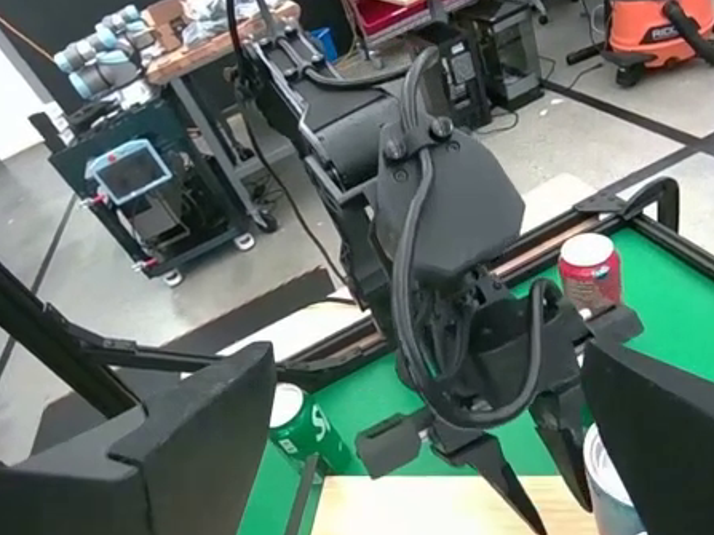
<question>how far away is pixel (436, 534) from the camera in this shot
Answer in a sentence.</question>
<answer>The photo places pixel (436, 534) at a depth of 0.38 meters.</answer>
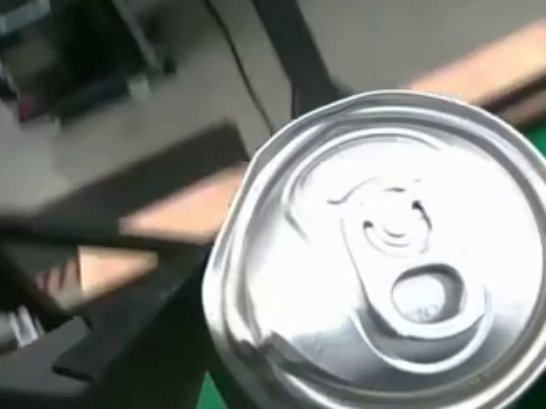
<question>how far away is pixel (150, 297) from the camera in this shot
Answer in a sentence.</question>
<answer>The photo places pixel (150, 297) at a depth of 0.08 meters.</answer>
